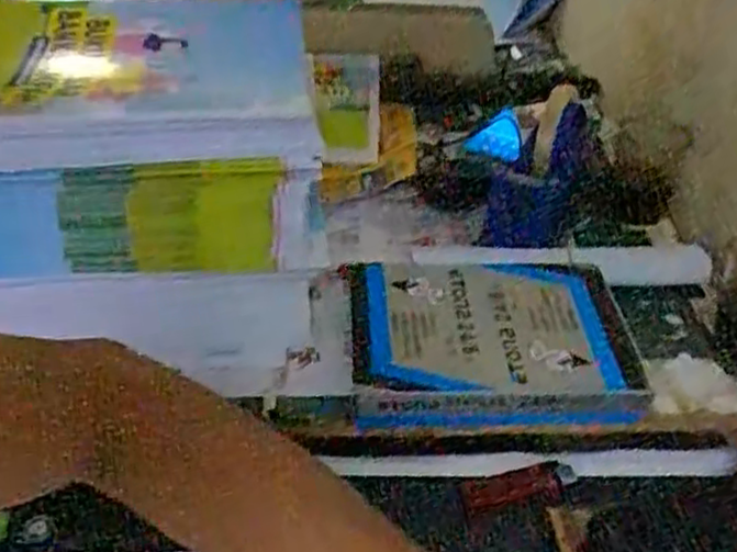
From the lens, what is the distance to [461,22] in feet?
3.630

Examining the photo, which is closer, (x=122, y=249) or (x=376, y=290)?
(x=122, y=249)

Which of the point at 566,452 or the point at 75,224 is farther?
the point at 566,452

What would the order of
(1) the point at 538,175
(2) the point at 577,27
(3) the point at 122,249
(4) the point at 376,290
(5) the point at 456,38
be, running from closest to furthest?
(3) the point at 122,249, (4) the point at 376,290, (1) the point at 538,175, (5) the point at 456,38, (2) the point at 577,27

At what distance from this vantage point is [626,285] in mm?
675

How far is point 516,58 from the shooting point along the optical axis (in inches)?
46.05

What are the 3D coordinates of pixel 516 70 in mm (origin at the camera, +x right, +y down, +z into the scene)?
(218, -301, 1161)

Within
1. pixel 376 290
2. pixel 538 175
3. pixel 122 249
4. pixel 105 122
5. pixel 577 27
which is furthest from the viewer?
pixel 577 27

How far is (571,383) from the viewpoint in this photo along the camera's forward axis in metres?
0.538

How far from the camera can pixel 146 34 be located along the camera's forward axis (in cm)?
62.2

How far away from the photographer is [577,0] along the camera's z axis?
1228mm

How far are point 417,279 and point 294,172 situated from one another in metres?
0.154

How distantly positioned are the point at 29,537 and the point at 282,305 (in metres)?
0.223

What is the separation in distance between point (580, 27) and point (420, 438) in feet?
2.947

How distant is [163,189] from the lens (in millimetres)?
506

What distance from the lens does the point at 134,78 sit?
0.556 m

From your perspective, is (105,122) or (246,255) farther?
(246,255)

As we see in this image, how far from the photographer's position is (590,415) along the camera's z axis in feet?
1.808

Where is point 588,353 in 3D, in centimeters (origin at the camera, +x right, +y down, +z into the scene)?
(15.7, 5.6, 56.5)

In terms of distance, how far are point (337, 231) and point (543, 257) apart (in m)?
0.199

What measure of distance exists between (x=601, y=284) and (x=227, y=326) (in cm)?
31.1

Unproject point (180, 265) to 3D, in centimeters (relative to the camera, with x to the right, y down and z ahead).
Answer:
(-13.0, -0.8, 54.8)

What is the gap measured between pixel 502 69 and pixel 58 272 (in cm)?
78.7
